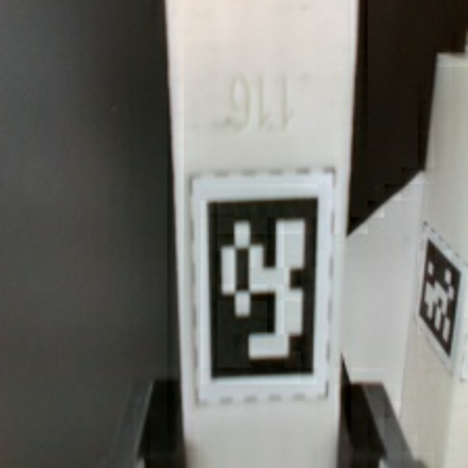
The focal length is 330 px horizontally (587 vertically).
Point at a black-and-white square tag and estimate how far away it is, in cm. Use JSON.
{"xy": [262, 243], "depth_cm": 6.4}
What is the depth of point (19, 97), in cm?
12.2
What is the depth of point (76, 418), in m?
0.151
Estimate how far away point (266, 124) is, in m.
0.061
